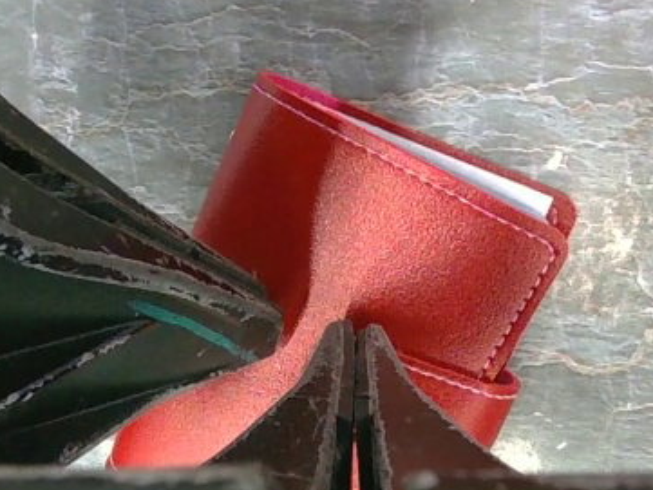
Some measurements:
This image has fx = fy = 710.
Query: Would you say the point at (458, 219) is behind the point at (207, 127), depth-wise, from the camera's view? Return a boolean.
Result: False
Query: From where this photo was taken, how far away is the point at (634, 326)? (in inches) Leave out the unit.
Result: 6.1
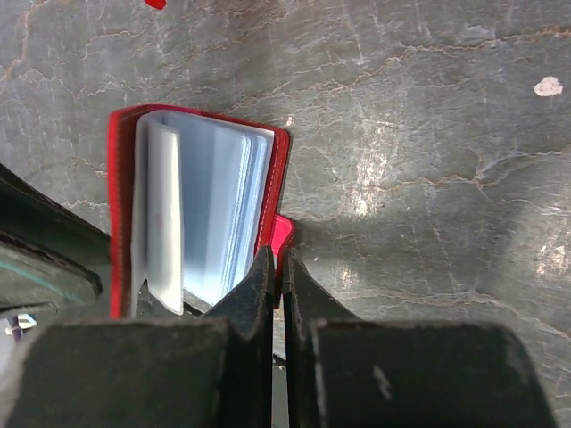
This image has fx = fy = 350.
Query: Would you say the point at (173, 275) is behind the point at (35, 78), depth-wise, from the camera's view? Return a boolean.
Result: False
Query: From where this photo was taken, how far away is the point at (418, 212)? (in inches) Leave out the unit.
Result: 5.5
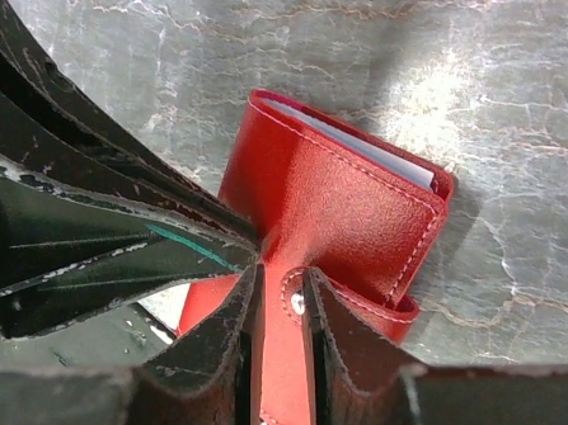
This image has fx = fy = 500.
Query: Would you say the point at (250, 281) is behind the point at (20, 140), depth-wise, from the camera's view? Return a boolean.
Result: True
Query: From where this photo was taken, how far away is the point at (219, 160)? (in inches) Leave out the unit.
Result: 7.8
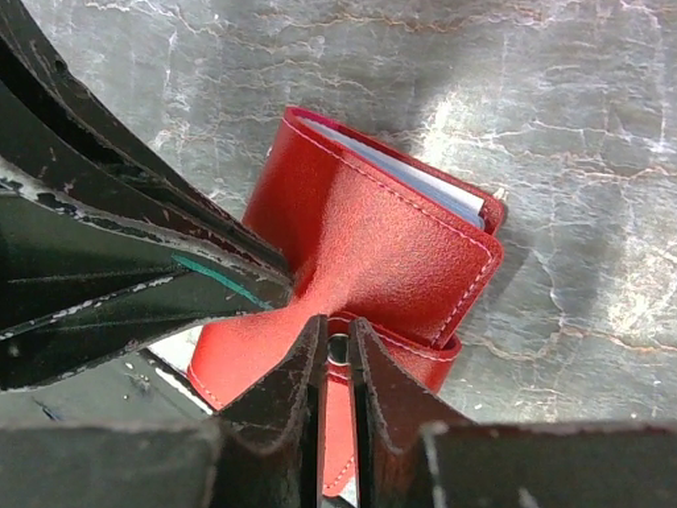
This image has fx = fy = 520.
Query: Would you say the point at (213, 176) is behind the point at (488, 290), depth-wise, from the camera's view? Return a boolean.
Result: True
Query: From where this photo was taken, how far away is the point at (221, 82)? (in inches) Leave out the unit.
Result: 7.2
